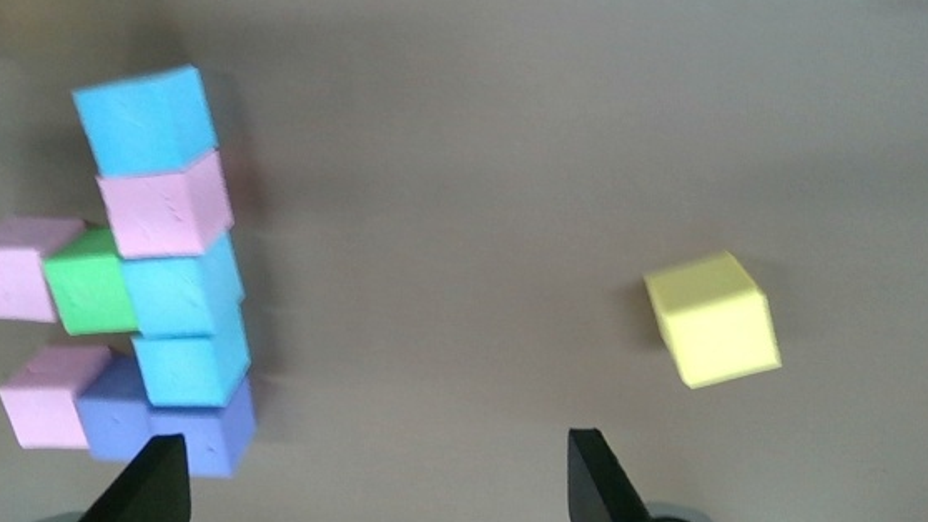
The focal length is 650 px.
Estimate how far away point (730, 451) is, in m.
0.531
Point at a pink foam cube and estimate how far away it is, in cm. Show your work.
Location: (39, 396)
Endpoints: (54, 346), (54, 448)
Span in the image = 448 - 346 = 102 px
Physical span ≈ 8.6 cm
Depth = focal length * physical span / span in the image = 650 * 8.6 / 102 = 54.8 cm
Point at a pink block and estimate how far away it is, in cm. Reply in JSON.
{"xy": [2, 256], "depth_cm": 47.6}
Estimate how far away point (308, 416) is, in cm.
56.6
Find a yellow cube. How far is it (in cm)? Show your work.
Location: (710, 310)
Endpoints: (697, 262), (731, 378)
Span in the image = sqrt((731 - 697)^2 + (378 - 262)^2) = 121 px
Physical span ≈ 8.3 cm
Depth = focal length * physical span / span in the image = 650 * 8.3 / 121 = 44.6 cm
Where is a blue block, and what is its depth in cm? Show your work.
Location: (145, 123)
Endpoints: (89, 138), (208, 112)
Span in the image = sqrt((208 - 89)^2 + (138 - 112)^2) = 122 px
Physical span ≈ 8.0 cm
Depth = focal length * physical span / span in the image = 650 * 8.0 / 122 = 42.6 cm
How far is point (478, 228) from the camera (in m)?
0.484
